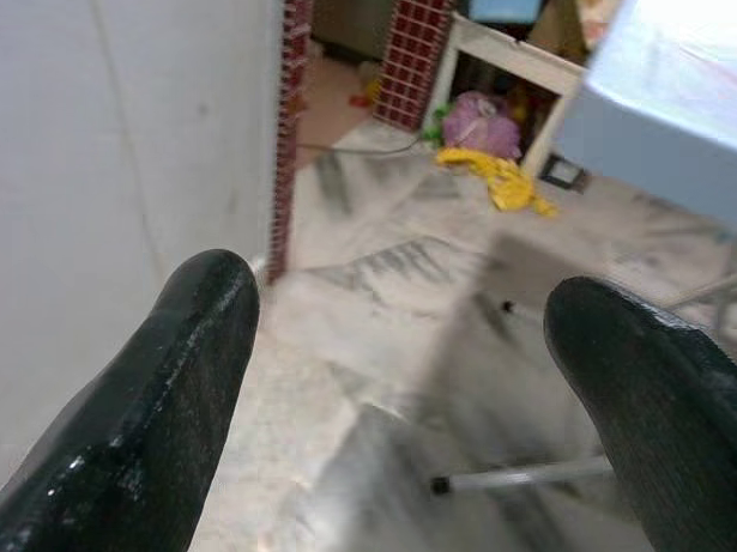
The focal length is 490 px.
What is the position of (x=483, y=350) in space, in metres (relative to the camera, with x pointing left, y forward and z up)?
(-0.250, 1.047, -0.161)

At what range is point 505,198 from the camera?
4.823 feet

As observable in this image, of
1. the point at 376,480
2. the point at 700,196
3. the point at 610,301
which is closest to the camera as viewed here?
the point at 610,301

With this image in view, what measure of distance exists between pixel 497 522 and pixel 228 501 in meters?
0.448

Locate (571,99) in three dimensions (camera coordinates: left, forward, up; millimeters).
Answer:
(-115, 271, 100)

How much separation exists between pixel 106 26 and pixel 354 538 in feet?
2.510

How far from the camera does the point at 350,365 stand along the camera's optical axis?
961 millimetres

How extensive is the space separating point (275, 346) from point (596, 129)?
2.612 ft

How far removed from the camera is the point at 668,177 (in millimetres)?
258

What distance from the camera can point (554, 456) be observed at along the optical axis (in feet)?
2.954

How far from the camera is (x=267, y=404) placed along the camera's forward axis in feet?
2.887

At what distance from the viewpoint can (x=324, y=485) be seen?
80.6cm

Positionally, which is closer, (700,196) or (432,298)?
(700,196)

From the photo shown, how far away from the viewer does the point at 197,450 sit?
7.1 cm

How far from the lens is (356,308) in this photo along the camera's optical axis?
3.496 feet

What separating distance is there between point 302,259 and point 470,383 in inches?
18.64

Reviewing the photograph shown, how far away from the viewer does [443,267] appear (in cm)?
121.7

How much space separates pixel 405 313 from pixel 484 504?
417 mm

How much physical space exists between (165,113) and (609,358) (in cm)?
65.5

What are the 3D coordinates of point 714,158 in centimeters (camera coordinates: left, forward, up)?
(-17.9, 24.5, 6.1)

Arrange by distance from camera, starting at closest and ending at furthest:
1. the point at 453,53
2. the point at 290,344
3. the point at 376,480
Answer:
the point at 376,480, the point at 290,344, the point at 453,53

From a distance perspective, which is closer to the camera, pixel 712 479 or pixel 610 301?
pixel 712 479

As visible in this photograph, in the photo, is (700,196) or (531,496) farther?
(531,496)
